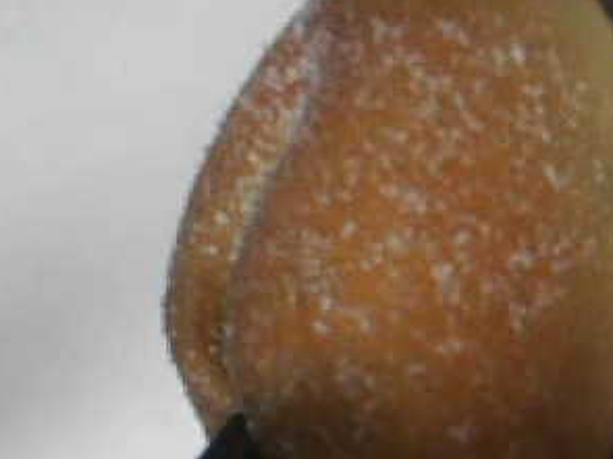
Quick sanity check: the spot at (524, 325) more than 6.5 in out from the camera? (yes/no) no
Quick sanity check: the bread @ (433, 312) more than 8.1 in out from the camera? (yes/no) no
Quick sanity check: the spot at (456, 150) more than 7 in out from the camera? (yes/no) no
